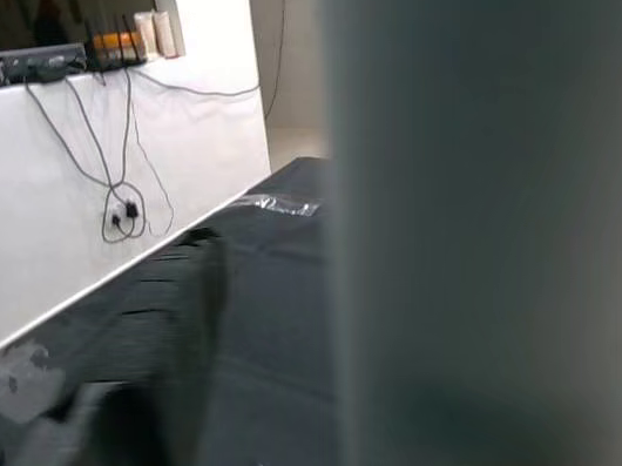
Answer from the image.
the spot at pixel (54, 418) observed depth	6.2 centimeters
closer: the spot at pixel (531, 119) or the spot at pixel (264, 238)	the spot at pixel (531, 119)
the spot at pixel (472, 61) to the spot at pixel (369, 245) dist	1.9 centimeters
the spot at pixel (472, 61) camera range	3.6 centimeters
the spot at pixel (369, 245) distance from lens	4.6 centimeters
